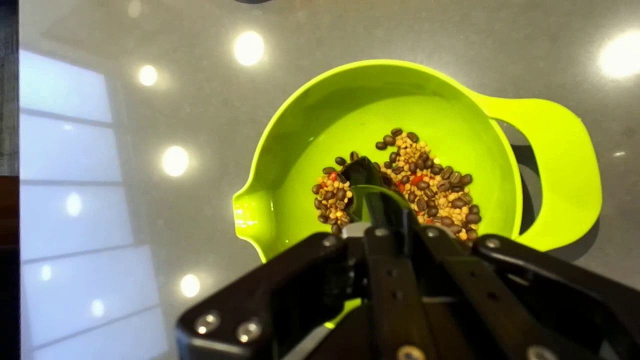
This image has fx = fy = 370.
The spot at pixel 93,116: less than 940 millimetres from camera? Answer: yes
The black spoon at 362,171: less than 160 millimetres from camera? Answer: no
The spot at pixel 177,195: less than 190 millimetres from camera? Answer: no
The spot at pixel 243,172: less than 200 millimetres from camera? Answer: no
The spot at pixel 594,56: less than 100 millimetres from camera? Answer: no
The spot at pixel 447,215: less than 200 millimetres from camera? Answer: no
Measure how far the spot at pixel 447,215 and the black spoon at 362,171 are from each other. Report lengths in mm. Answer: 76 millimetres
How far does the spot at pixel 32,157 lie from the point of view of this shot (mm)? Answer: 557 millimetres
